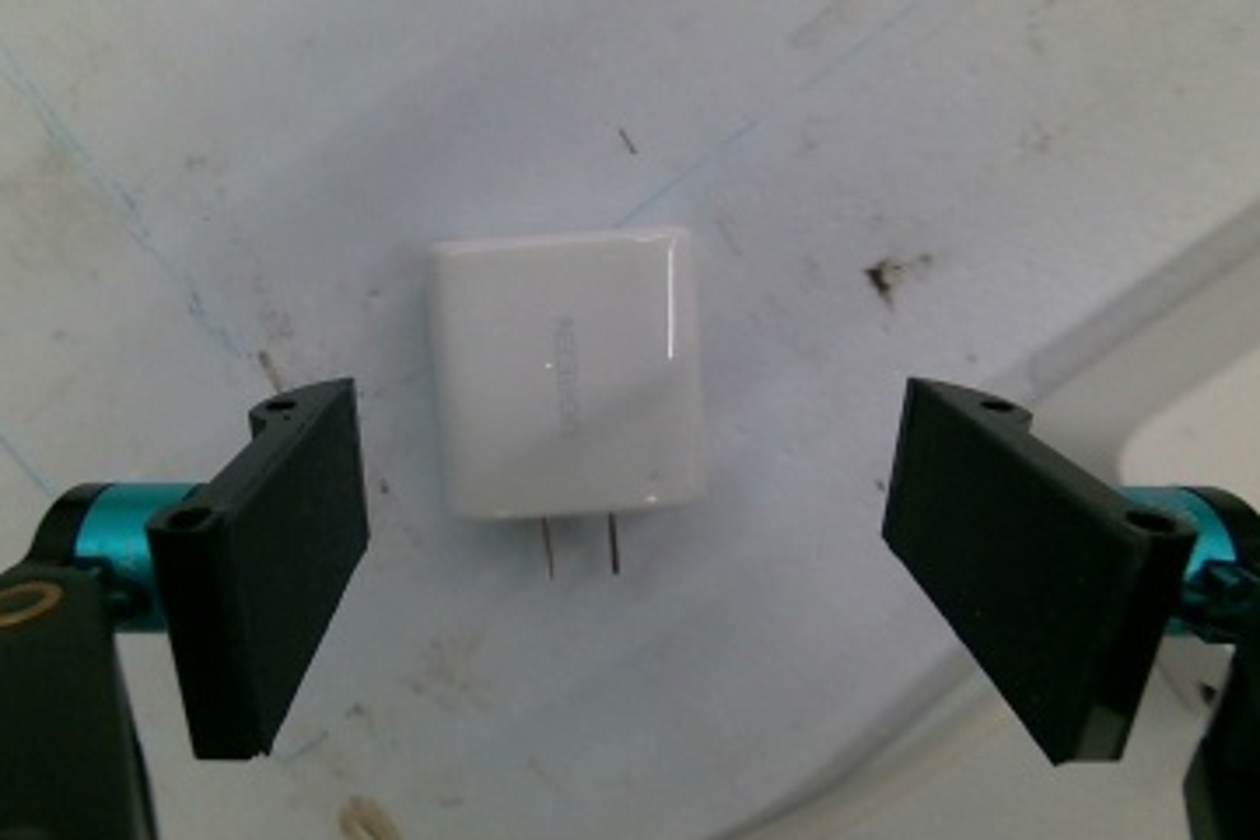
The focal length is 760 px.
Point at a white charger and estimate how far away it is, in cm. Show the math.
Location: (561, 309)
Edges: (558, 235), (576, 511)
Apparent span = sqrt((576 - 558)^2 + (511 - 235)^2) = 277 px
Actual span ≈ 4.7 cm
Depth = focal length * actual span / apparent span = 760 * 4.7 / 277 = 12.9 cm
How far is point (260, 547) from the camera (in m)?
0.078
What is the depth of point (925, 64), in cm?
14.8
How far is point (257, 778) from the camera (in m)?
0.170
